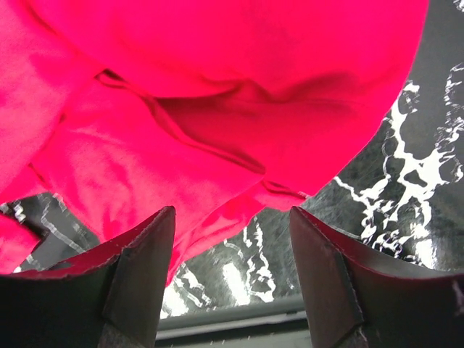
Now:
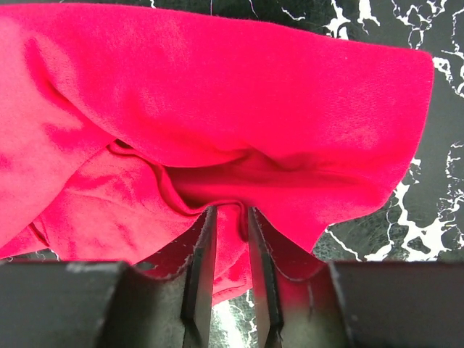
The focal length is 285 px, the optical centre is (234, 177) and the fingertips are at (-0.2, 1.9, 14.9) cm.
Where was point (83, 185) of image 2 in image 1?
[76, 121]
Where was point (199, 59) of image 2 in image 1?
out of view
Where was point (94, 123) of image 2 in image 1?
[80, 51]
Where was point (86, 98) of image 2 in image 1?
[69, 22]
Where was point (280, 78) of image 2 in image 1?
out of view
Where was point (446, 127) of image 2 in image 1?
[447, 47]
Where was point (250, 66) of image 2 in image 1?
out of view
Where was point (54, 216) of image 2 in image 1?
[51, 156]
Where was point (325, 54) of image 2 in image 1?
out of view
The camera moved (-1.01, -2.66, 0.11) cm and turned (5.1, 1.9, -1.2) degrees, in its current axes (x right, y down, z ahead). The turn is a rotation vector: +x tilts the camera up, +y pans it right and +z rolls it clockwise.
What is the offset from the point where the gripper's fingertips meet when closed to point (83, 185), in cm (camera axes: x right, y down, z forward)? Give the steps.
Same point in image 1: (76, 121)
Lens distortion: small
With the camera's turn undone = (76, 121) rotated by (-5.1, -1.9, 1.2) degrees = (67, 143)
Shift in y = 143 - 185 = -42 px
Pixels from centre = 143 - 177 = -34 px
Depth = (focal length * move down - pixels from centre * move ahead) / shift = (285 * (-2.66) - (-34) * 0.11) / (-42) = (-758.1 - (-3.74)) / (-42) = -754.36 / (-42) = 18.0 cm
Right of the camera: about -9.7 cm
Down from the camera: about 0.5 cm
From the fingertips = (right, down, depth) - fingertips = (-9.7, 0.5, 18.0) - (-0.2, 1.9, 14.9) = (-9.5, -1.4, 3.1) cm
If I closed now, would that point be between the fingertips? no
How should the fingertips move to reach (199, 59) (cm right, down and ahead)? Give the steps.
Same point in image 1: out of view, so can't triangulate
Depth by eye: about 13.8 cm
Right of the camera = (x - centre x) * depth / focal length = (199 - 234) * 13.8 / 285 = -1.7 cm
Down from the camera = (y - centre y) * depth / focal length = (59 - 177) * 13.8 / 285 = -5.7 cm
From the fingertips = (right, down, depth) - fingertips = (-1.7, -5.7, 13.8) - (-0.2, 1.9, 14.9) = (-1.5, -7.6, -1.1) cm
If I closed now, would that point be between the fingertips? no
